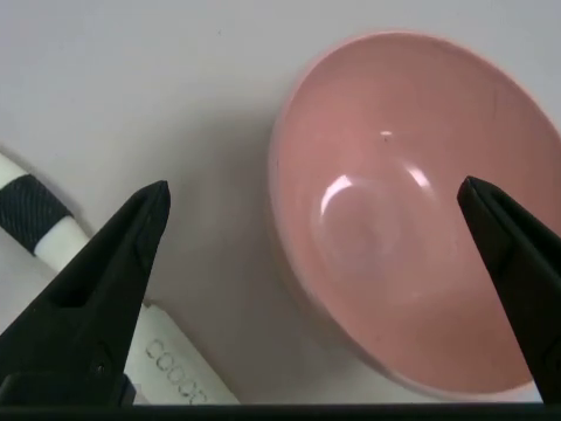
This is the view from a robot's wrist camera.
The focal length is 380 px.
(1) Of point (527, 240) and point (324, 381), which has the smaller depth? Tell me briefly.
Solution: Point (527, 240) is the nearer one.
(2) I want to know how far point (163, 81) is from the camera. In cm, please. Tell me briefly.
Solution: Point (163, 81) sits about 20.8 centimeters away.
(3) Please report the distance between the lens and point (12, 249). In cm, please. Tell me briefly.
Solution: It's 16.4 centimeters away.
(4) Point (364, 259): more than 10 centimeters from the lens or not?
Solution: Yes.
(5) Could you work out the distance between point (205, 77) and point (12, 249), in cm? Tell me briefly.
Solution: approx 12.6 centimeters
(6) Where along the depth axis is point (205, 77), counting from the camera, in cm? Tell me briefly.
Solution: 21.6 centimeters, roughly.
